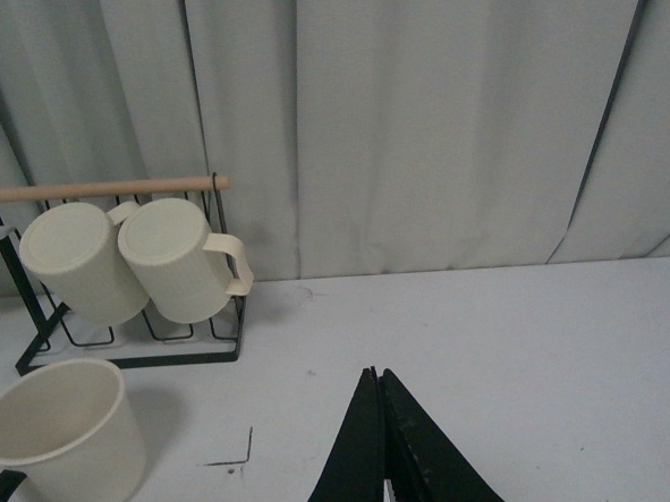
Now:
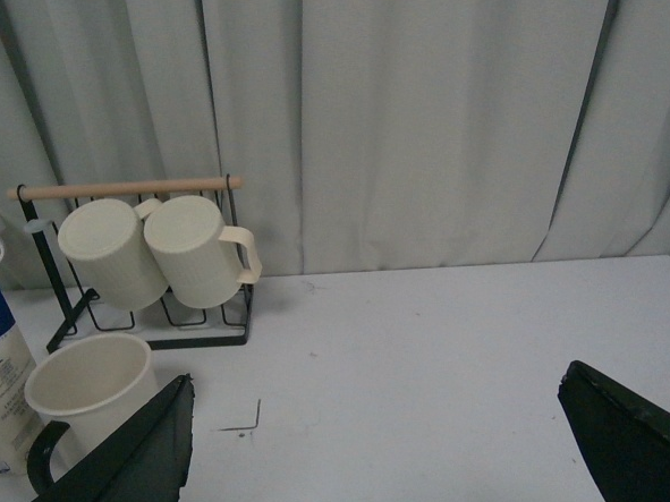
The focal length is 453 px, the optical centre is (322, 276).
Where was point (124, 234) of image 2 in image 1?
[94, 243]
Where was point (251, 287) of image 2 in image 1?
[242, 296]
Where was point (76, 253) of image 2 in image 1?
[40, 266]
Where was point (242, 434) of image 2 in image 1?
[231, 470]
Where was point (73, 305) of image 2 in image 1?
[46, 317]
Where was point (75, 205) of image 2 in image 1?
[45, 207]
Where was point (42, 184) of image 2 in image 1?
[7, 183]
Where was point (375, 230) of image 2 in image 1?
[379, 232]
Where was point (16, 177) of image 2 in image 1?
out of view
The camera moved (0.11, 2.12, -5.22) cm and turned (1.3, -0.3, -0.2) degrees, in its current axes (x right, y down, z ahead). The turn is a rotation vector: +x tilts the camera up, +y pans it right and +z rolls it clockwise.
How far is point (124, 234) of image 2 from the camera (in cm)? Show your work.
Same point in image 1: (94, 243)
Lens distortion: small
Corrected for the turn = (94, 243) rotated by (-1.3, 0.3, 0.2) degrees = (97, 253)
Shift in x = 97 - 124 = -27 px
Pixels from centre = 97 - 322 = -225 px
Depth = (focal length * move right - pixels from centre * move ahead) / shift = (453 * 0.11 - (-225) * (-5.22)) / (-27) = (49.83 - 1174.5) / (-27) = -1124.67 / (-27) = 41.7 cm
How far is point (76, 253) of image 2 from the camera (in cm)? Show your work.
Same point in image 1: (40, 266)
Lens distortion: small
Corrected for the turn = (40, 266) rotated by (-1.3, 0.3, 0.2) degrees = (43, 275)
Shift in x = 43 - 76 = -33 px
Pixels from centre = 43 - 322 = -279 px
Depth = (focal length * move right - pixels from centre * move ahead) / shift = (453 * 0.11 - (-279) * (-5.22)) / (-33) = (49.83 - 1456.38) / (-33) = -1406.55 / (-33) = 42.6 cm
